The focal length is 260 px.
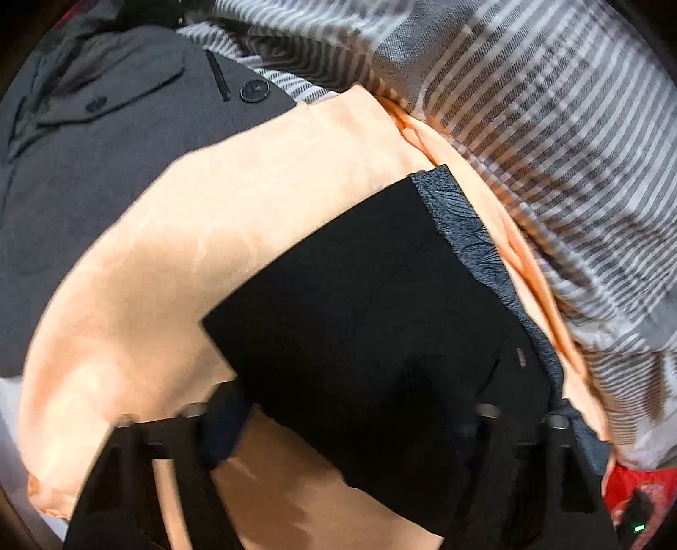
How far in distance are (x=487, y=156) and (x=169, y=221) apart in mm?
240

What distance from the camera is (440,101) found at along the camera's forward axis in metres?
0.165

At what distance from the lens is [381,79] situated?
172mm

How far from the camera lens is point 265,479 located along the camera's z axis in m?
0.108

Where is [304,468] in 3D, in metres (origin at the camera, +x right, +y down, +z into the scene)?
(-0.020, 0.098, 0.117)

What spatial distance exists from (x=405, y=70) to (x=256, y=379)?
24.4 centimetres

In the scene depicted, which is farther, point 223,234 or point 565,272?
point 565,272

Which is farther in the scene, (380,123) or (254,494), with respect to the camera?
(380,123)

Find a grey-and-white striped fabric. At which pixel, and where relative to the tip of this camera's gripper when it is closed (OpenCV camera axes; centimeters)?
(529,140), offset (15.1, -15.3, 1.1)

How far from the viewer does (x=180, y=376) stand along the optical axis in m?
0.100

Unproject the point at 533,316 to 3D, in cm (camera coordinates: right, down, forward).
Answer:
(20.0, 2.9, 21.7)

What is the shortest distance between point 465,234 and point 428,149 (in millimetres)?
86

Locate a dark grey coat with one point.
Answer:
(85, 161)

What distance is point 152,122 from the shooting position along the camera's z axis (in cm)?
12.4

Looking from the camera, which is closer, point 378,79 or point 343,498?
point 343,498

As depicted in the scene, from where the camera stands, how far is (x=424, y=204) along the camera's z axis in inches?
6.20

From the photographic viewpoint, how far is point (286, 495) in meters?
0.109

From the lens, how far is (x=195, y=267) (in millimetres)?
111

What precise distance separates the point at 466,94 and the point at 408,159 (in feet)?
0.259
